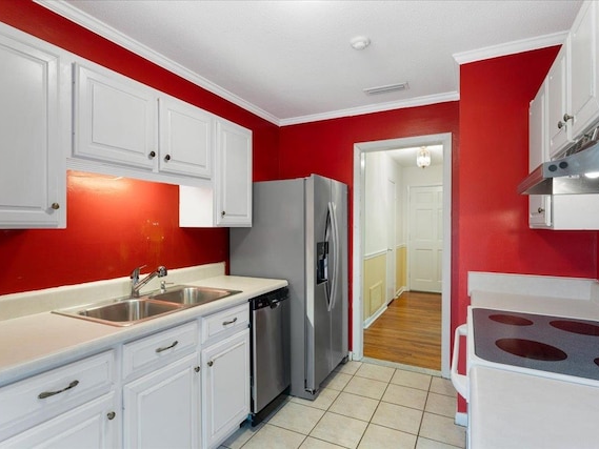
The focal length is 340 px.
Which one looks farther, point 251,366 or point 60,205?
point 251,366

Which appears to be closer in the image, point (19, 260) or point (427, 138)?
point (19, 260)

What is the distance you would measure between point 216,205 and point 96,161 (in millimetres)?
850

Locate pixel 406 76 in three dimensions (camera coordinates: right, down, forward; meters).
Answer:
(0.83, -1.15, 2.60)

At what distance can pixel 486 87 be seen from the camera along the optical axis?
86.5 inches

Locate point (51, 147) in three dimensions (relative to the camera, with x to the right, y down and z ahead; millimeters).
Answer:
(-1046, -323, 1428)

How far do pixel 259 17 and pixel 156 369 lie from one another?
1.91 meters

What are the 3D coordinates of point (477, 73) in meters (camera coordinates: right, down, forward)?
(1.19, -1.01, 2.23)

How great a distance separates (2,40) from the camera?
1.27 meters

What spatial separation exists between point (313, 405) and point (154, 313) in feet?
4.56

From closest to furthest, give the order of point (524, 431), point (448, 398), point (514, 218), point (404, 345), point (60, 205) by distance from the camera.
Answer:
point (524, 431) < point (60, 205) < point (514, 218) < point (448, 398) < point (404, 345)

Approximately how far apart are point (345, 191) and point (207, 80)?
5.16ft

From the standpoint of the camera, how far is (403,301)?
231 inches

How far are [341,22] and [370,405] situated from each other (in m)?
2.62

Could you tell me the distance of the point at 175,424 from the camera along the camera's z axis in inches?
66.4

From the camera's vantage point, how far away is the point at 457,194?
2.90m

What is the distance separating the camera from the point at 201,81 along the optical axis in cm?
266

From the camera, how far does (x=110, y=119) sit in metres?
1.68

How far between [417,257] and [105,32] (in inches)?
238

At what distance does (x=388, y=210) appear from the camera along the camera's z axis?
5.55 m

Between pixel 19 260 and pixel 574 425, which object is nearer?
pixel 574 425

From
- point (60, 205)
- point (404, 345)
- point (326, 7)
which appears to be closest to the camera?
point (60, 205)

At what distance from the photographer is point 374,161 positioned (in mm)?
4555
